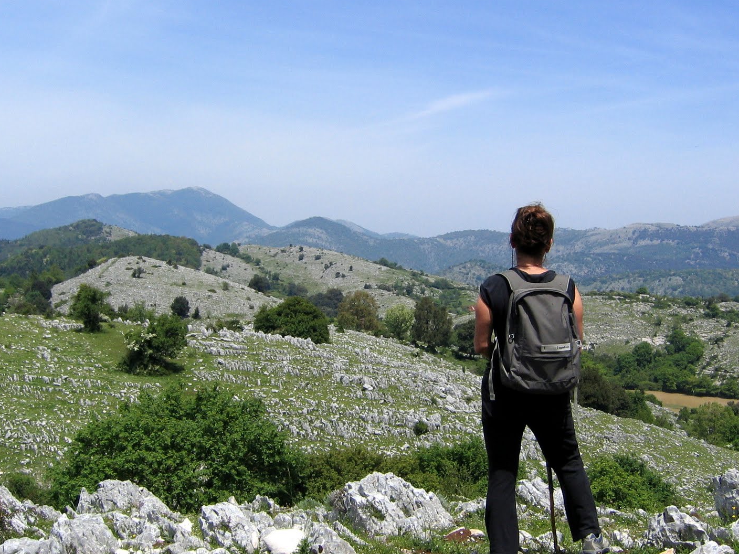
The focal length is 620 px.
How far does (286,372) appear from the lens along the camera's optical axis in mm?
50198

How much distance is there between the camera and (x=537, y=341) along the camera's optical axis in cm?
593

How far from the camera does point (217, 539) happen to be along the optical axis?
985cm

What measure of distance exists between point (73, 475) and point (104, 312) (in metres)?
49.9

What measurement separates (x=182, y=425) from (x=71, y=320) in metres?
51.5

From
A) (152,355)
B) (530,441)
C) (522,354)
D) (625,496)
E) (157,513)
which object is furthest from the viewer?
(152,355)

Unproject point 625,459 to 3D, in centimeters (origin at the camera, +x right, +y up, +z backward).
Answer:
(1402, -1004, -3353)

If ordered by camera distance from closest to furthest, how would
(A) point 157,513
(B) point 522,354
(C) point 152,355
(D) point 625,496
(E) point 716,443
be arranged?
1. (B) point 522,354
2. (A) point 157,513
3. (D) point 625,496
4. (C) point 152,355
5. (E) point 716,443

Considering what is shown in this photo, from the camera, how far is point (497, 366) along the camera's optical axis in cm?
619

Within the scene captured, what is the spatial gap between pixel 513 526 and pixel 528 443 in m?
35.4

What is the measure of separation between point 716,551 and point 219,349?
49.1 metres

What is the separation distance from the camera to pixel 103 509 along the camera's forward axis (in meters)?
12.9

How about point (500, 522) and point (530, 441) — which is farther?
point (530, 441)

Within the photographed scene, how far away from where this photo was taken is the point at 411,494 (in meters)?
12.7

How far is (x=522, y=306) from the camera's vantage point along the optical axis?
602 centimetres

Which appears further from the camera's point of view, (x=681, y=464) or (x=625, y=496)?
(x=681, y=464)

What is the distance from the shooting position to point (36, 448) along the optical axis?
32933 mm

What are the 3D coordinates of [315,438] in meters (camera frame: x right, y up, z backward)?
(-3.36, -10.30, -39.73)

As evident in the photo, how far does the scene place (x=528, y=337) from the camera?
5932mm

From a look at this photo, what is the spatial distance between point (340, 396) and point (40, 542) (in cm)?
3744

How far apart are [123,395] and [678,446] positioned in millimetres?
43428

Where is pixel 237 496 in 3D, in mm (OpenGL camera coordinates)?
(-3649, -6145, -17540)

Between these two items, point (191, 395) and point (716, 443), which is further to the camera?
point (716, 443)
